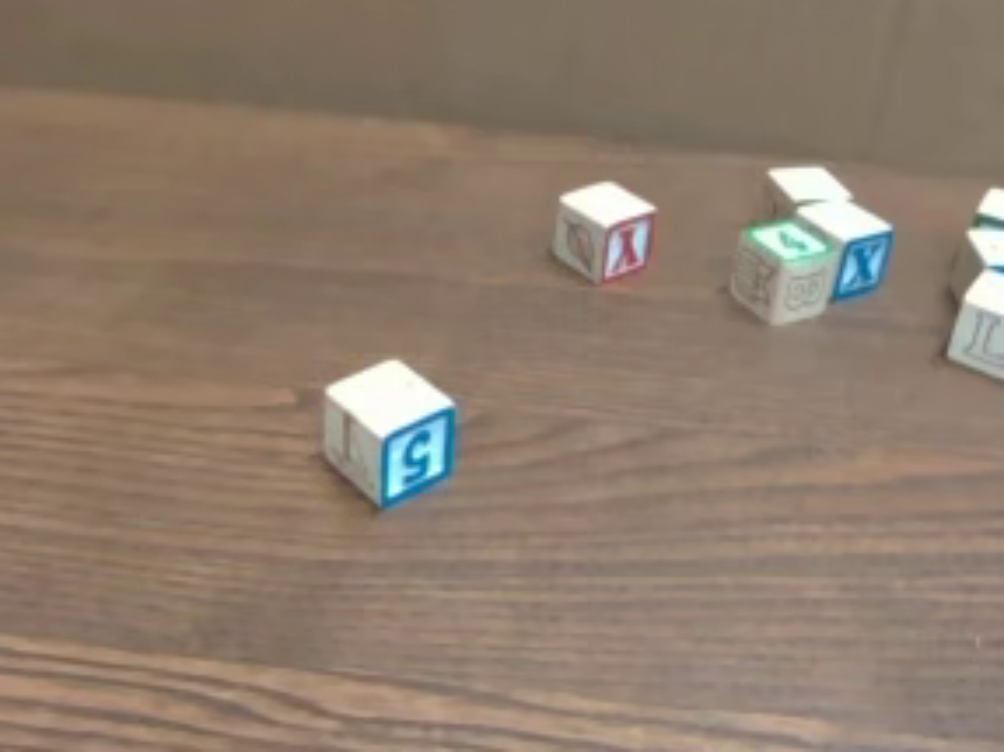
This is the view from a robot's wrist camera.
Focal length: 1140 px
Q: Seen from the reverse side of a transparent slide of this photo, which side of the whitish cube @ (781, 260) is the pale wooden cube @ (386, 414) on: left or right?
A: right
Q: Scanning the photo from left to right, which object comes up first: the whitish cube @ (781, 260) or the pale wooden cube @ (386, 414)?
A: the pale wooden cube
